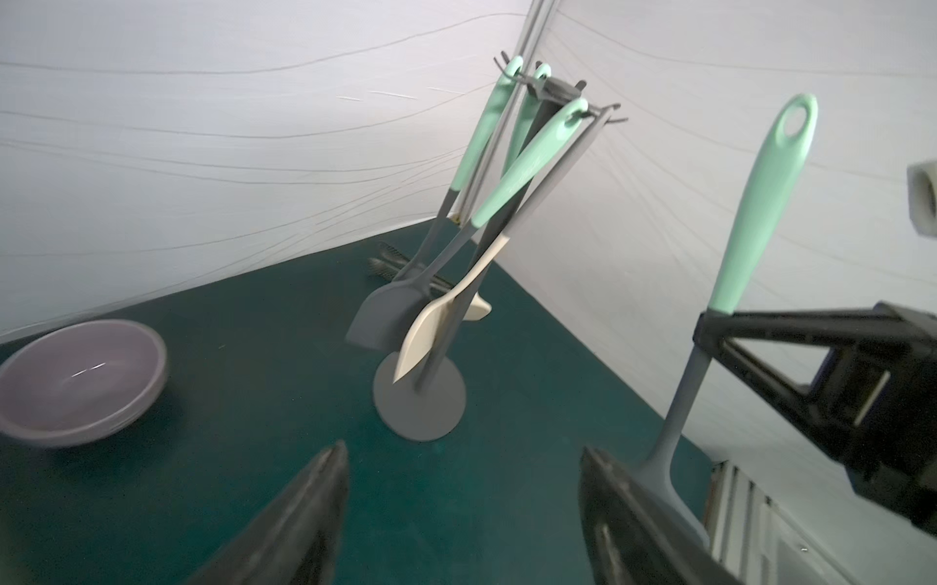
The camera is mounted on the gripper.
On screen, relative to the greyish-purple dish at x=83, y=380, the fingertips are lower.
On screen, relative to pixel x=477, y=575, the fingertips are higher.
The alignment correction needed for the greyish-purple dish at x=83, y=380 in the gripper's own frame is 37.6 cm left and 13.9 cm down.
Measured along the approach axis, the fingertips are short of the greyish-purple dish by 18.6 cm.
